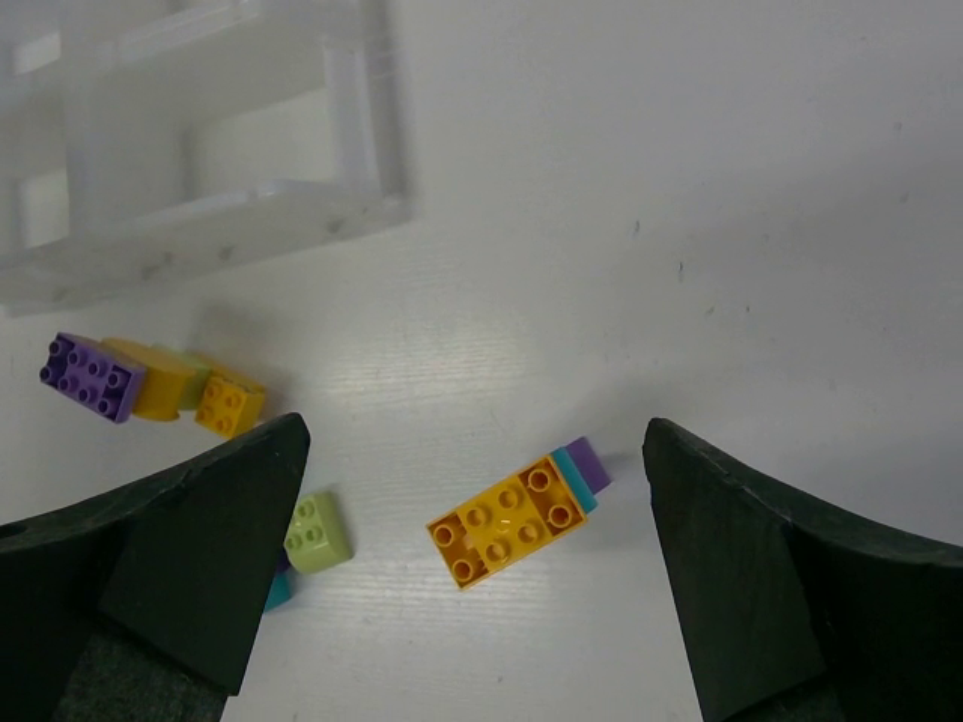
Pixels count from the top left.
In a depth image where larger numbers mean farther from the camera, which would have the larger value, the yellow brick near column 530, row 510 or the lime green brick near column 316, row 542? the lime green brick
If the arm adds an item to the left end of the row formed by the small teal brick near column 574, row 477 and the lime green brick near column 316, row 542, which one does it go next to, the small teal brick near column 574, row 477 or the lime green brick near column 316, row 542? the lime green brick
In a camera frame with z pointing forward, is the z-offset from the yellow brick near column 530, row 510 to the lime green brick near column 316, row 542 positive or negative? positive
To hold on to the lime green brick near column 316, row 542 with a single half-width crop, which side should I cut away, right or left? right
